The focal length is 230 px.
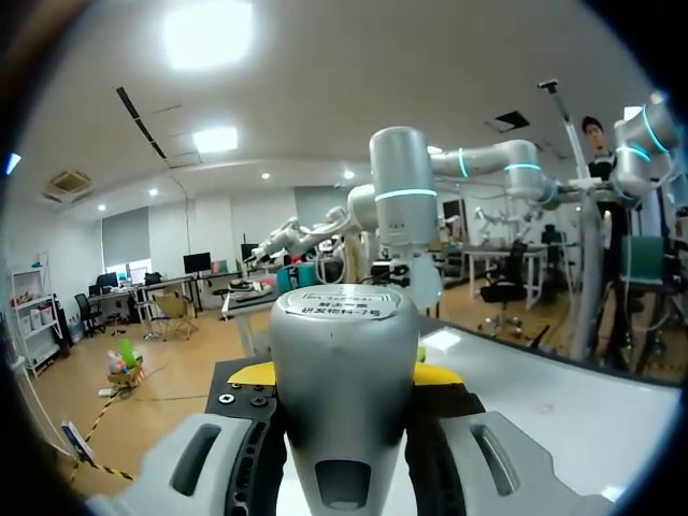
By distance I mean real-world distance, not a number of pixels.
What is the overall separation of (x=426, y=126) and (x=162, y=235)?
5.41 meters

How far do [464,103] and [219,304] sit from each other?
551.9 cm

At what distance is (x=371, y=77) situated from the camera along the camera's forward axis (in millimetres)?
1688

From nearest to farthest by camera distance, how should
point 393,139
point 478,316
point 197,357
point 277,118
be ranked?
point 393,139, point 197,357, point 277,118, point 478,316

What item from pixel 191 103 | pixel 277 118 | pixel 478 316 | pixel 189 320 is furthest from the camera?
pixel 189 320

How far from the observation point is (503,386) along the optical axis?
0.978 ft

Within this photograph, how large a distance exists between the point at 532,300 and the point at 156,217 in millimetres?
7007

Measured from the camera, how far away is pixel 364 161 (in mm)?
4116

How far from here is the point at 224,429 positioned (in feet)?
0.15

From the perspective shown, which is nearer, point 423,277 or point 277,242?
point 423,277

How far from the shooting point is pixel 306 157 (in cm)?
364.4

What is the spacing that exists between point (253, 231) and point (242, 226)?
0.27m

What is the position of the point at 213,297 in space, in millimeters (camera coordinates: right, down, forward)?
(-2878, 655, 4168)

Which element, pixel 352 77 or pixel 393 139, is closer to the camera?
pixel 393 139

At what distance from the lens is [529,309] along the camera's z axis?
226.6cm

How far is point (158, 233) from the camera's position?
3608 mm

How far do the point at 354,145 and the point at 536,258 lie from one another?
3.39 meters

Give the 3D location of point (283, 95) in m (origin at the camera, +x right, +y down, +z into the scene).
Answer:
(-0.694, -1.788, 1.810)

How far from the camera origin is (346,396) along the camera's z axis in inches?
2.43

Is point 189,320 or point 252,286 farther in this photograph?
point 189,320

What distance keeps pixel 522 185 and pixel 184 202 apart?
5429 mm

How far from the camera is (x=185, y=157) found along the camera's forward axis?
245.6 centimetres

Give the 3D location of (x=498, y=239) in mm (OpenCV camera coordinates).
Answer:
(2582, -471, 3344)
